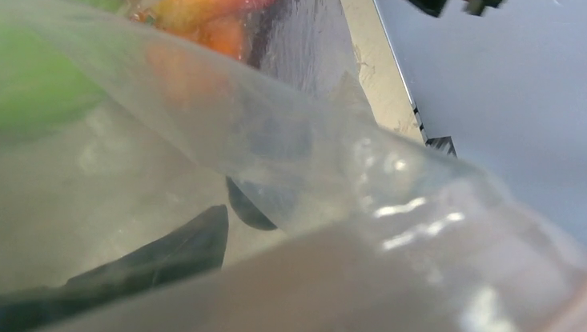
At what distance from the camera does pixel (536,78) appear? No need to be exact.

about 17 inches

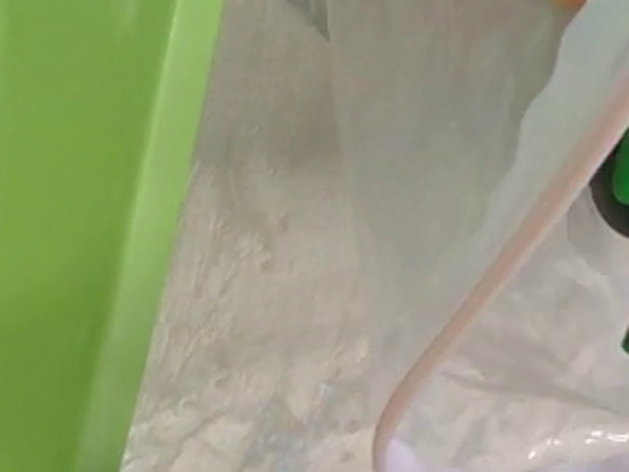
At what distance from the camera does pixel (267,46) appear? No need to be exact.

about 10 inches

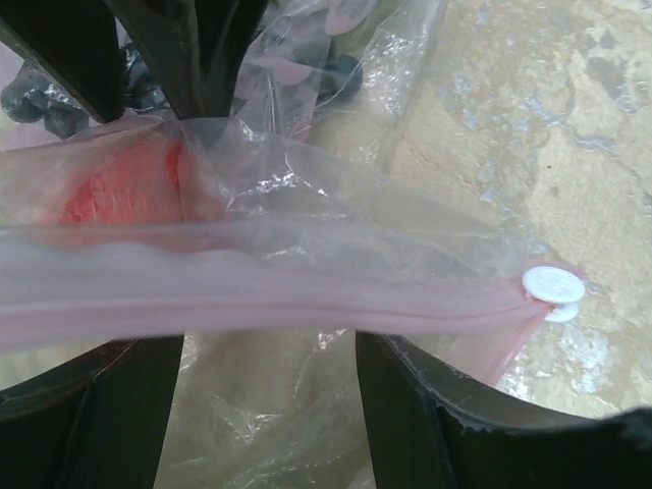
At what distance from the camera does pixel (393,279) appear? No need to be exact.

about 7 inches

